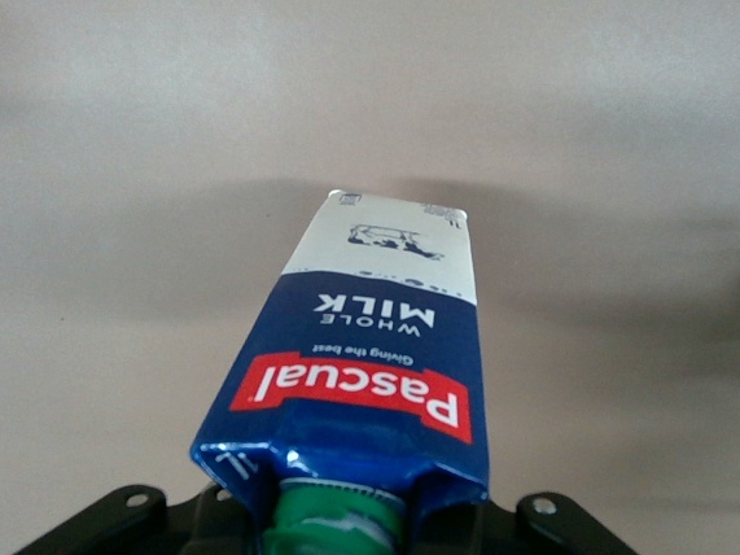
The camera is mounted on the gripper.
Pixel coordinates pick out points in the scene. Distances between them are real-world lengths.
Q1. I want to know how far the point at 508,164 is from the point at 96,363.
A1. 14.9 inches

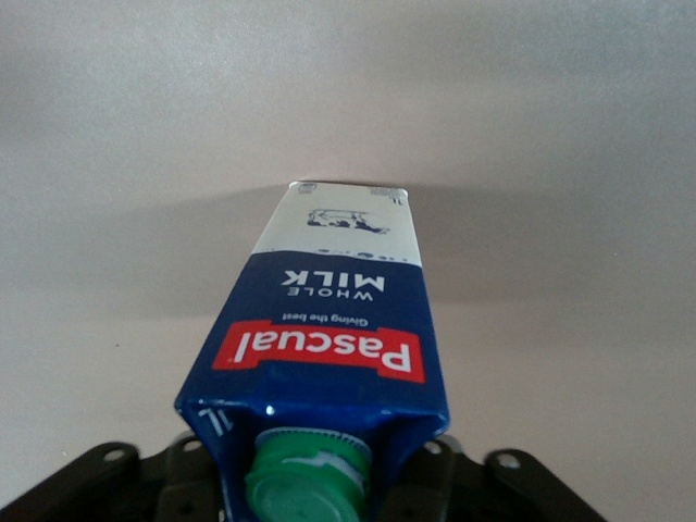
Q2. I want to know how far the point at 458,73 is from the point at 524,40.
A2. 1.5 inches

